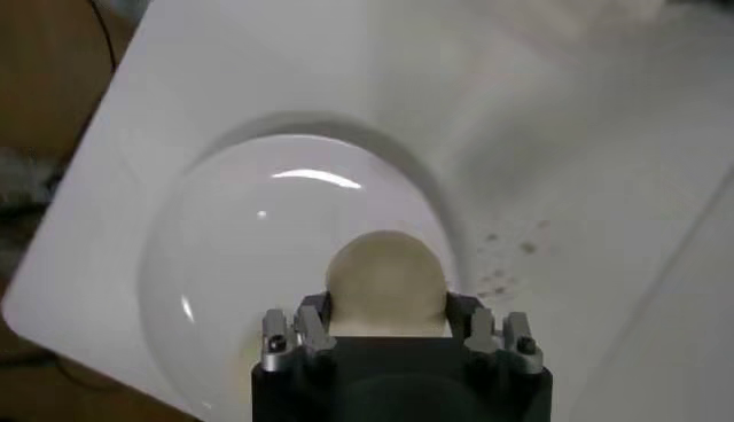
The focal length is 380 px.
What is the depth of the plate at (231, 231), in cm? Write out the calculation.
True size ~ 30.6 cm
Opposite edges: (150, 342), (401, 176)
Size in pixels = sqrt((401 - 150)**2 + (342 - 176)**2) = 301 px
Depth = focal length * true size / size in pixels = 380 * 30.6 / 301 = 38.6 cm
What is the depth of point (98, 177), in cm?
36.9
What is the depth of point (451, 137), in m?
0.384
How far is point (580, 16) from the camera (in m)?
0.372
